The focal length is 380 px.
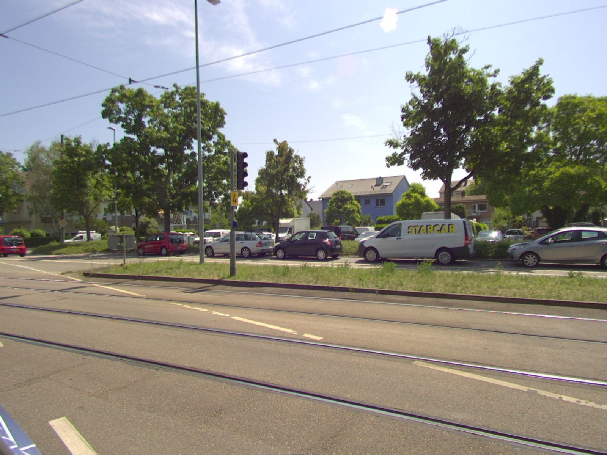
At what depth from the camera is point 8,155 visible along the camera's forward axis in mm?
46055

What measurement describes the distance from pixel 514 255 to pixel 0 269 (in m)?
22.1

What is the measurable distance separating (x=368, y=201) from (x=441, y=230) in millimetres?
44541

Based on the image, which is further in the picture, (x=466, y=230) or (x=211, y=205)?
(x=211, y=205)

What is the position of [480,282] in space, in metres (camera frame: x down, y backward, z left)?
(1.22, -8.76, -4.06)

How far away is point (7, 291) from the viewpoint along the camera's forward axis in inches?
400

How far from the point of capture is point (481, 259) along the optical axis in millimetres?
17223

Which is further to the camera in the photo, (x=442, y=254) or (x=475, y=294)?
(x=442, y=254)

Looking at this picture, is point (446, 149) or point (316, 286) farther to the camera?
point (446, 149)

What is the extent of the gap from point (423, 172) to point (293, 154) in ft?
23.5

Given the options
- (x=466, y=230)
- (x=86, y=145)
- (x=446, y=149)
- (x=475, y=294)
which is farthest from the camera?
(x=86, y=145)

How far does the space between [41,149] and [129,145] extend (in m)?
27.1

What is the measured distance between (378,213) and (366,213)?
76.4 inches

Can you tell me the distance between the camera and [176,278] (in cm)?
1111

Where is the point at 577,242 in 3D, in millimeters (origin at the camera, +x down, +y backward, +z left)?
(510, -13866, -9929)

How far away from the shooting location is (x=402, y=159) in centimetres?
1871

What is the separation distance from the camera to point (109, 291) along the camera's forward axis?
981 cm

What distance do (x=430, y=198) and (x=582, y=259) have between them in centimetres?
2965

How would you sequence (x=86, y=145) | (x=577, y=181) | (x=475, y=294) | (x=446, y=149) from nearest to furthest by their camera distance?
(x=475, y=294) → (x=446, y=149) → (x=577, y=181) → (x=86, y=145)

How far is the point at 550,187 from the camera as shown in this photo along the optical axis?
31.0 m

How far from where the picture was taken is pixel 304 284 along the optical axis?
9.45 m

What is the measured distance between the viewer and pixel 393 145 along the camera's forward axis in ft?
59.8

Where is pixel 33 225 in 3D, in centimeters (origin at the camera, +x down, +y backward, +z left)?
(-28, -4986, 3605)
